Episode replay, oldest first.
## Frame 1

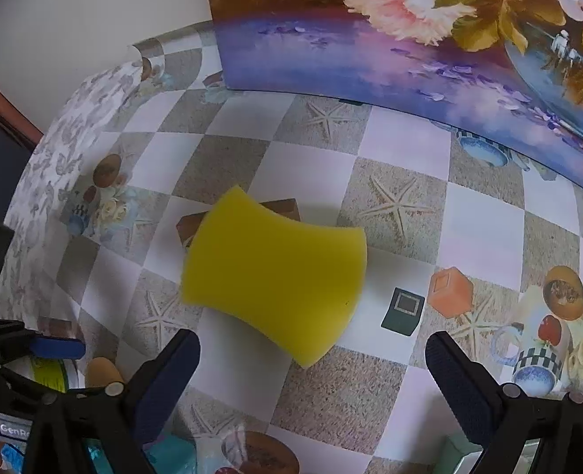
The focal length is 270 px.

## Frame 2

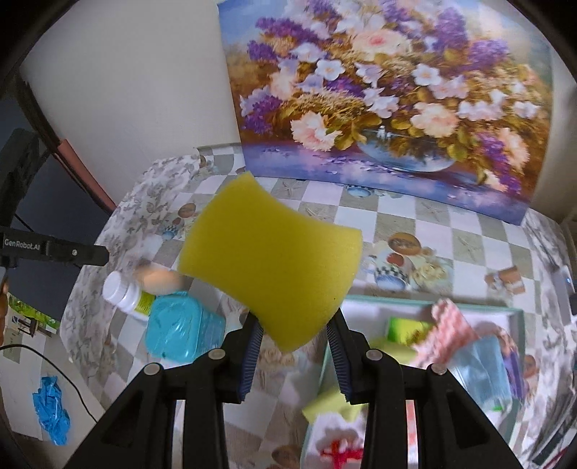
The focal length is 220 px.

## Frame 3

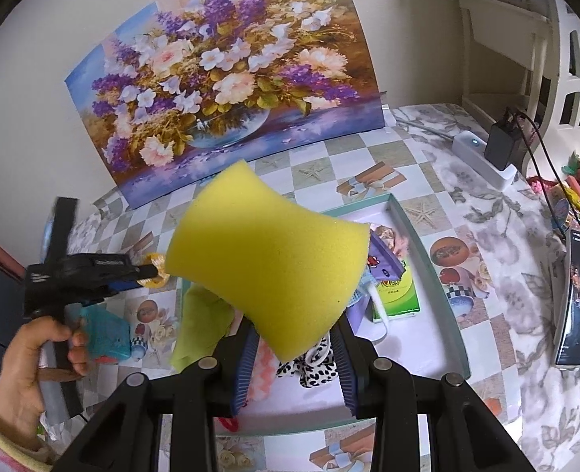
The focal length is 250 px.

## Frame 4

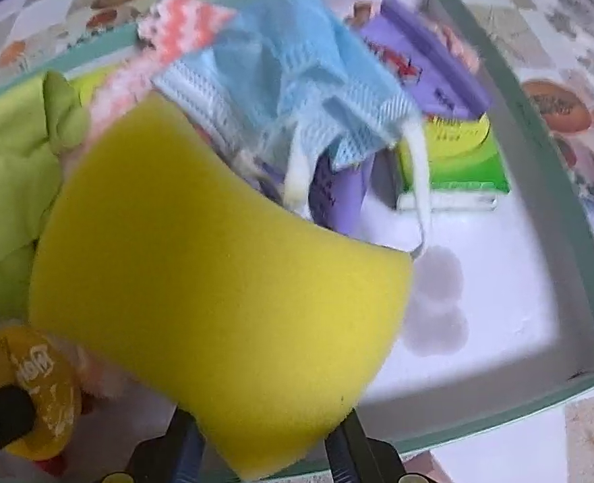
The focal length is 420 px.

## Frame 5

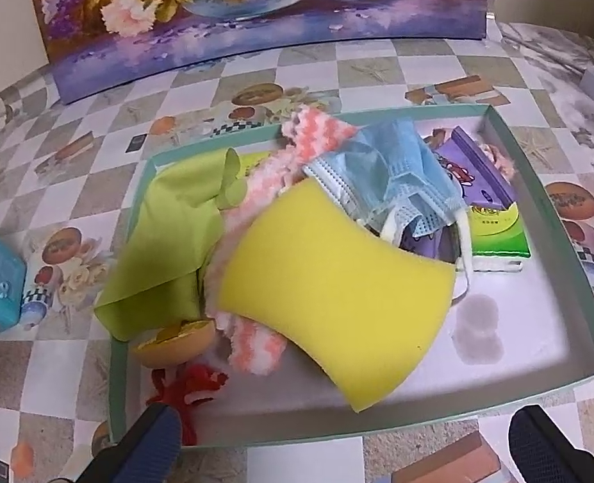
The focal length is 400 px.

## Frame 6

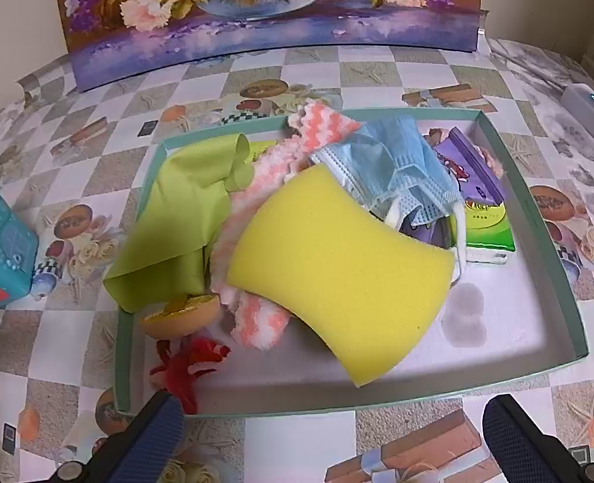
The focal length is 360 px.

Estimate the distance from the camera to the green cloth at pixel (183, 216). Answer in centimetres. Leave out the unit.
22.5
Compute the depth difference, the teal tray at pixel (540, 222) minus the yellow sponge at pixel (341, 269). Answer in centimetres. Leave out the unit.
5.7
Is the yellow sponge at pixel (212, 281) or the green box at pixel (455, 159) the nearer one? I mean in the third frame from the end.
yellow sponge
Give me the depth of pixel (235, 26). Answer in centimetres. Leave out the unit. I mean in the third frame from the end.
14.7
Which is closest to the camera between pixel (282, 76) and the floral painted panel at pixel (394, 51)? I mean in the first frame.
floral painted panel at pixel (394, 51)
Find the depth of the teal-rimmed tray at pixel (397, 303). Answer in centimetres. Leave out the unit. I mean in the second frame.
24.6
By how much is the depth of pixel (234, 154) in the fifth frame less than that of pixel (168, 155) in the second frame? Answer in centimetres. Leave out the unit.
37.6
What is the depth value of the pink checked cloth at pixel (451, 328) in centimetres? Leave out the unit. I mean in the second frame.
20.1
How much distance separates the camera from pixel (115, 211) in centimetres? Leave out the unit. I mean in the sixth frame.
30.5
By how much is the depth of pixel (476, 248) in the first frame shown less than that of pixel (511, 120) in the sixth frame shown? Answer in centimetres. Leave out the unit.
17.3
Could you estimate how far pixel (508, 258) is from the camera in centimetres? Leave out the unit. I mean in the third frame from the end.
16.7
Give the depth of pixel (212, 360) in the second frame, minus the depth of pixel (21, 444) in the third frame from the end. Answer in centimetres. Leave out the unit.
-3.8
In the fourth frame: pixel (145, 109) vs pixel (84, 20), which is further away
pixel (84, 20)
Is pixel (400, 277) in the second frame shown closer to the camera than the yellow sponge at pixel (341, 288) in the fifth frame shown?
no
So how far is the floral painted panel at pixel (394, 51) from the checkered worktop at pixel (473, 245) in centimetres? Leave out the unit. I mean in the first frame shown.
14.4
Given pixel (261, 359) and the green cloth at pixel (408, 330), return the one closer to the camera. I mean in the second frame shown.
green cloth at pixel (408, 330)
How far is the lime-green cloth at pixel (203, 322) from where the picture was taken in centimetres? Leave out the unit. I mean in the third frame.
23.9
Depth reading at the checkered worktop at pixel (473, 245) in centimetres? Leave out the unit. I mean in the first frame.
14.4
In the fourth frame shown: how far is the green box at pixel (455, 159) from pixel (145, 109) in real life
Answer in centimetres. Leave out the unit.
11.9
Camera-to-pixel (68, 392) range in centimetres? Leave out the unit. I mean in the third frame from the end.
12.3
